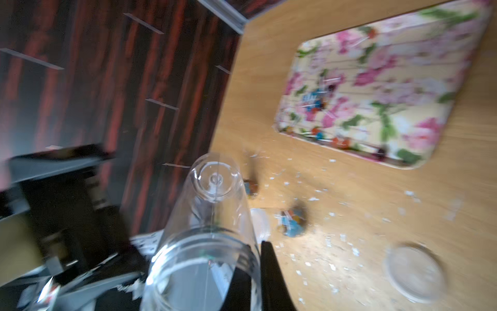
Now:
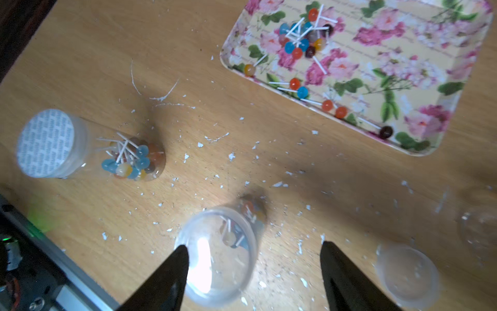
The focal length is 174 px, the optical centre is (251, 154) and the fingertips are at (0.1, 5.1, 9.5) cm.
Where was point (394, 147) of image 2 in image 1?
[386, 164]
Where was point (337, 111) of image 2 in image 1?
[342, 143]
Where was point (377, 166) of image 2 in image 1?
[382, 181]
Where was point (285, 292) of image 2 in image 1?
[321, 271]
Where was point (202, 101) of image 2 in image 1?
[271, 152]
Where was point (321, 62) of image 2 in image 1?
[331, 111]
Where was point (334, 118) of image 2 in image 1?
[338, 150]
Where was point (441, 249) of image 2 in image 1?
[455, 256]
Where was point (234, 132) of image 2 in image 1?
[286, 168]
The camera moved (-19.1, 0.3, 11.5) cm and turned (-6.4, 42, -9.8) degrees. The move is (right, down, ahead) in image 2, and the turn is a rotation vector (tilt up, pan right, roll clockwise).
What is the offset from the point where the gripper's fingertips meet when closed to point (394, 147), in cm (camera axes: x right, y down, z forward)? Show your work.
Same point in image 1: (386, 164)
Lens distortion: small
With the camera's turn undone = (386, 164) rotated by (6.4, -42, 9.8) degrees = (237, 152)
Parallax in x = 237 - 394 = -157 px
Pixels from centre = 237 - 251 = -14 px
Depth = (focal length · move right - pixels from centre · move ahead) / parallax = (174 · (-19.1) - (-14) · 11.5) / (-157) = (-3323.4 - (-161)) / (-157) = -3162.4 / (-157) = 20.1 cm
Right of the camera = (x - centre x) · depth / focal length = (394 - 251) · 20.1 / 174 = 16.5 cm
Down from the camera = (y - centre y) · depth / focal length = (147 - 154) · 20.1 / 174 = -0.8 cm
From the fingertips = (right, down, depth) - fingertips = (16.5, -0.8, 20.1) - (0.1, 5.1, 9.5) = (16.4, -5.9, 10.6) cm
Would closing now pinch that exact spot? no
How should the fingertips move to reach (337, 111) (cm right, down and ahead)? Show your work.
Same point in image 1: (342, 143)
Lens distortion: small
With the camera's turn undone = (342, 143) rotated by (6.4, -42, 9.8) degrees = (209, 128)
Parallax in x = 209 - 337 = -128 px
Pixels from centre = 209 - 251 = -42 px
Depth = (focal length · move right - pixels from centre · move ahead) / parallax = (174 · (-19.1) - (-42) · 11.5) / (-128) = (-3323.4 - (-483)) / (-128) = -2840.4 / (-128) = 22.2 cm
Right of the camera ≈ 10.9 cm
Down from the camera ≈ -5.1 cm
From the fingertips = (right, down, depth) - fingertips = (10.9, -5.1, 22.2) - (0.1, 5.1, 9.5) = (10.8, -10.2, 12.7) cm
Would closing now pinch that exact spot? no
